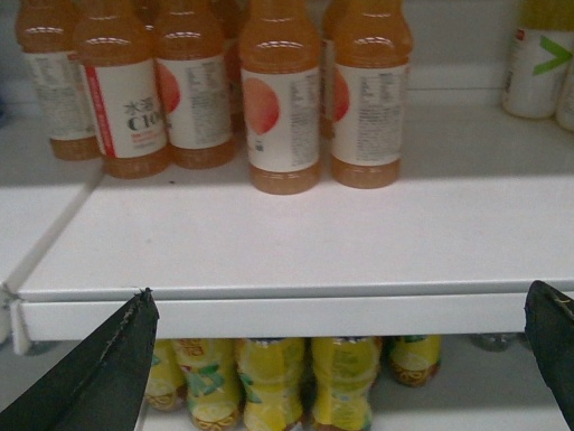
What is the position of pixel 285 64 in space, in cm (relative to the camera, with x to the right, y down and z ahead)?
(-0.1, -11.2, 33.3)

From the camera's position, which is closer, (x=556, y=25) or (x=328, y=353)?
(x=328, y=353)

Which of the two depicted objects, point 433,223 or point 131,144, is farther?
point 131,144

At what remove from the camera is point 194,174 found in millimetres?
425

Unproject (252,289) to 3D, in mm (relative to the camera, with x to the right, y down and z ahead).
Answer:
(-23, 48, 296)

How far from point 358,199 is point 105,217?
20.9 cm

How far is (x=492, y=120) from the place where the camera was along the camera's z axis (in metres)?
0.518

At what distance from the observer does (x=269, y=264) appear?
0.314m

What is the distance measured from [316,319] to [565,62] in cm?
39.4

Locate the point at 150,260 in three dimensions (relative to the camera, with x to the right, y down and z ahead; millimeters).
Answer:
(-97, 32, 323)

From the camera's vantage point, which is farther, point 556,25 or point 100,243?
point 556,25

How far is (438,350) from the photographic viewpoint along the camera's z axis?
1.714 ft

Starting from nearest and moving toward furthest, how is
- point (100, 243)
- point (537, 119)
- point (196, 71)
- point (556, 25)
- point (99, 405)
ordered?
point (99, 405) → point (100, 243) → point (196, 71) → point (556, 25) → point (537, 119)

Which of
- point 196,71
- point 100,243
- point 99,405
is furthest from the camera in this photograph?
point 196,71

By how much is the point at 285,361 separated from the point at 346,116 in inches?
8.74

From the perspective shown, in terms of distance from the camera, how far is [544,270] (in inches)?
11.72

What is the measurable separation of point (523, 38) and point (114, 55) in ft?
1.361

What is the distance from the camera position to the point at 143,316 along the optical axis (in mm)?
94

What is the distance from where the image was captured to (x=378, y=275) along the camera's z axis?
29.9 centimetres

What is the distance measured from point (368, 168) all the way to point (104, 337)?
32.1cm

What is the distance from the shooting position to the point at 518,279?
291 mm

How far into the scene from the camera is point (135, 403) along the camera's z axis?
0.295 ft

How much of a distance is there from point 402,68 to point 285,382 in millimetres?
295
